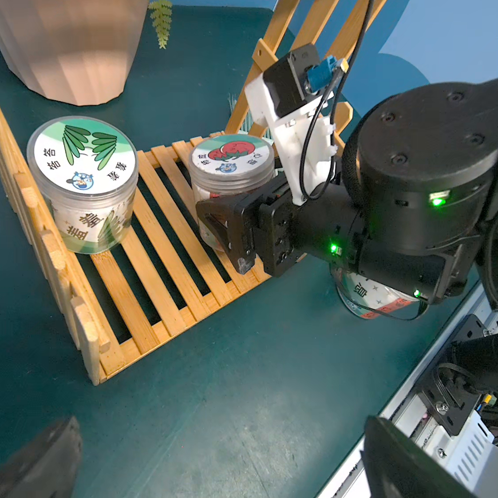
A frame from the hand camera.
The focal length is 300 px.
Tell me the sideways distance I'd have to cover to line up with the jar at [82, 156]. Measure in cm. Number only. Positive means left.
10.9

What distance is the jar at [82, 156] from the camera at, in cm? Number only.
23.6

